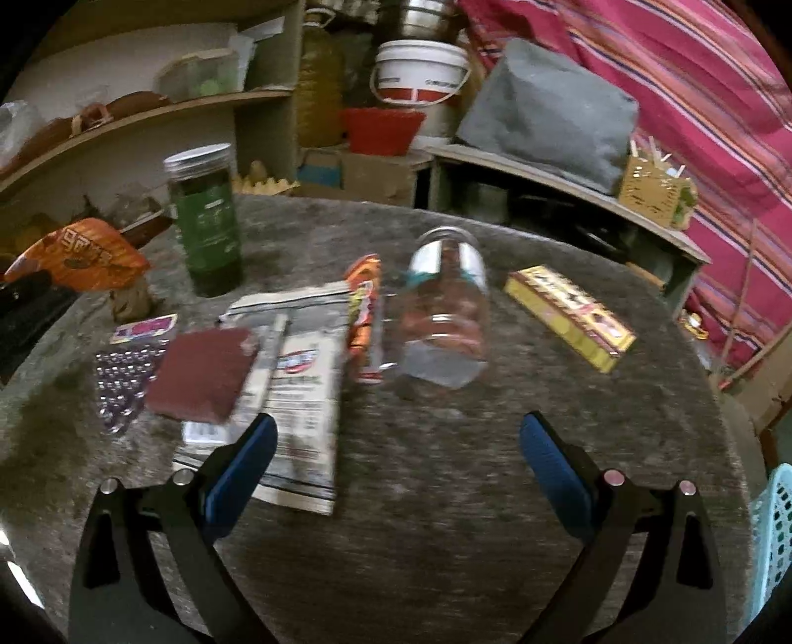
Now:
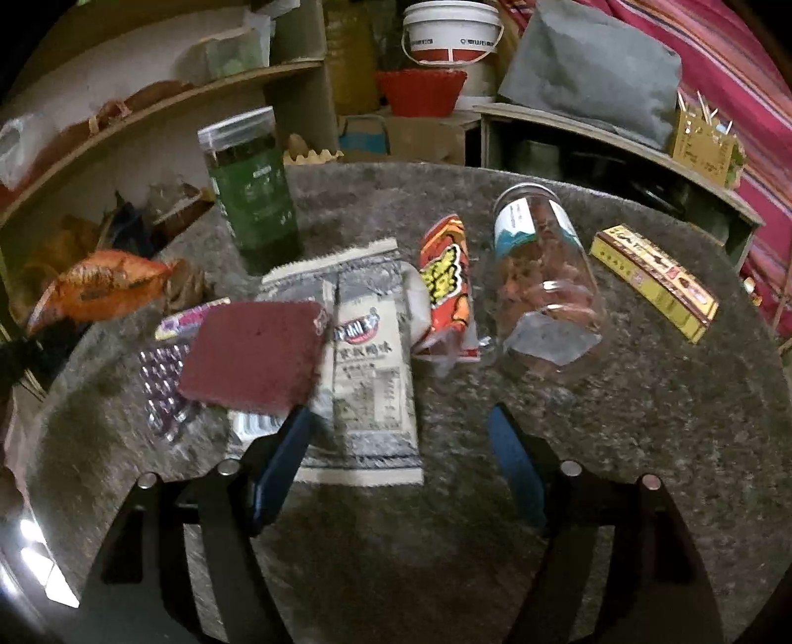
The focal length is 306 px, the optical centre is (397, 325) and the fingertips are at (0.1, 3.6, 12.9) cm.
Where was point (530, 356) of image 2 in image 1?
[423, 380]
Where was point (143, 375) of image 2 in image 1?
[97, 374]
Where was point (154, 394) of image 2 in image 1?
[106, 392]
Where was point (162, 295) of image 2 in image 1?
[113, 304]
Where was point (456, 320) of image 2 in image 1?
[354, 345]
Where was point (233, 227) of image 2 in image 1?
[186, 249]
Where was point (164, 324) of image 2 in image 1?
[118, 331]
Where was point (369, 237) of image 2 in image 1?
[303, 270]
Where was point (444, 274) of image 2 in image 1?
[355, 306]
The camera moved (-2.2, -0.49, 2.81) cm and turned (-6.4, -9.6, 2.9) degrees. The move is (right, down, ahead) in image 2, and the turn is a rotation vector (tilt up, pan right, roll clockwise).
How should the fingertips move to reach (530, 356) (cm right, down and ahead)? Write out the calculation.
Match in image 1: (423, 380)
Lens distortion: too large to triangulate
Estimated depth ≈ 14.2 cm
Right of the camera ≈ 6.7 cm
Down from the camera ≈ 1.6 cm
Offset = (right, down, depth) − fingertips = (6.7, 1.6, 14.2) − (0.1, 3.6, 12.9) = (6.6, -2.0, 1.3) cm
Would closing now pinch that exact spot? no
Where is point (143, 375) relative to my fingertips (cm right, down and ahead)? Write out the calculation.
Match in image 1: (97, 374)
Lens distortion: too large to triangulate
Estimated depth ≈ 15.3 cm
Right of the camera ≈ -17.4 cm
Down from the camera ≈ 3.5 cm
Offset = (right, down, depth) − fingertips = (-17.4, 3.5, 15.3) − (0.1, 3.6, 12.9) = (-17.5, -0.1, 2.4) cm
Would closing now pinch that exact spot? no
